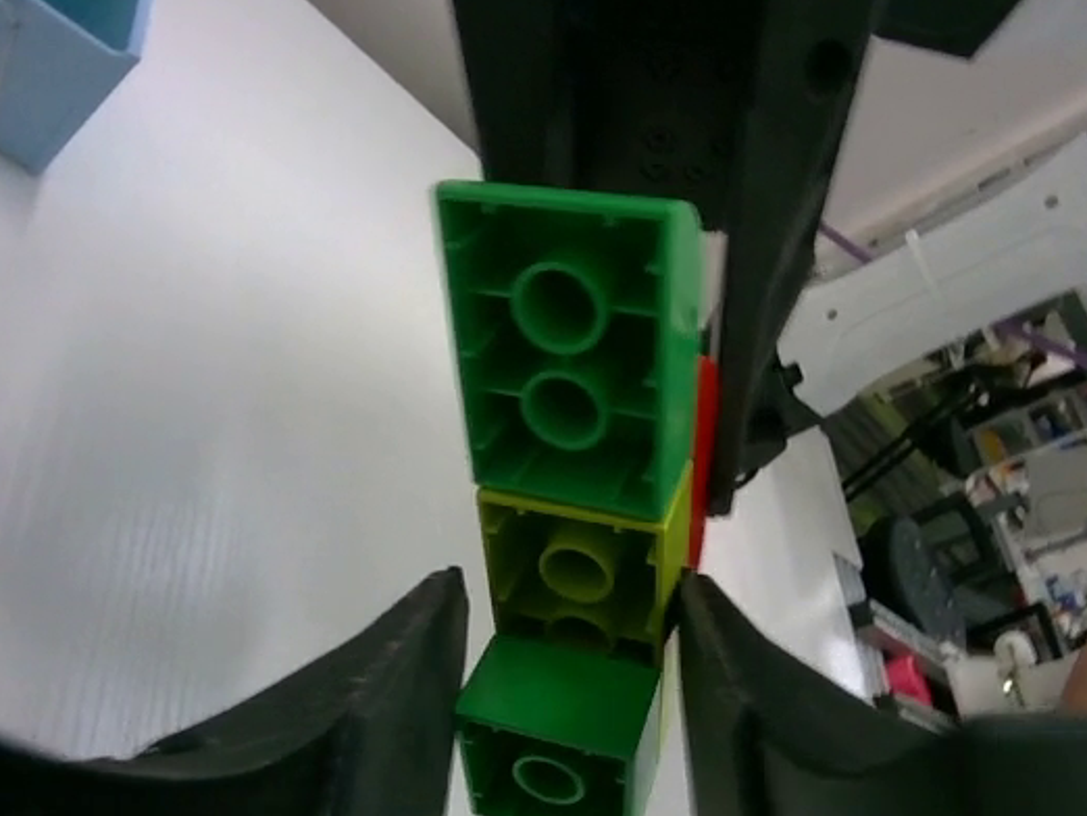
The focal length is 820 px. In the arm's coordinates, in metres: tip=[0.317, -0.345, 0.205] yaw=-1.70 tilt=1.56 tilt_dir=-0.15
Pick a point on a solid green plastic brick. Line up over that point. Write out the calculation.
Solid green plastic brick: pixel (571, 282)
Where the gripper would land: (568, 591)
Error right in the image ≈ -0.044 m
Error up in the image ≈ 0.010 m
Image right, in the arm's axes = (cos(yaw), sin(yaw)) = (cos(-1.70), sin(-1.70)) = (-0.129, -0.992)
Image up, in the arm's axes = (-sin(yaw), cos(yaw)) = (0.992, -0.129)
Move = error right × image right + error up × image up = -0.044 × (-0.129, -0.992) + 0.010 × (0.992, -0.129) = (0.016, 0.042) m
Goal = tip + move = (0.317, -0.345) + (0.016, 0.042) = (0.333, -0.303) m
Length of the move = √(0.016² + 0.042²) = 0.045 m
Already lined up (within 0.02 m)? 0.045 ≥ 0.02, so no
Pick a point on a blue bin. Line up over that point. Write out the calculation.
Blue bin: pixel (82, 36)
Where the gripper would land: (568, 591)
Error right in the image ≈ -0.120 m
Error up in the image ≈ 0.215 m
Image right, in the arm's axes = (cos(yaw), sin(yaw)) = (cos(-1.70), sin(-1.70)) = (-0.129, -0.992)
Image up, in the arm's axes = (-sin(yaw), cos(yaw)) = (0.992, -0.129)
Move = error right × image right + error up × image up = -0.120 × (-0.129, -0.992) + 0.215 × (0.992, -0.129) = (0.229, 0.091) m
Goal = tip + move = (0.317, -0.345) + (0.229, 0.091) = (0.546, -0.254) m
Length of the move = √(0.229² + 0.091²) = 0.246 m
Already lined up (within 0.02 m)? 0.246 ≥ 0.02, so no
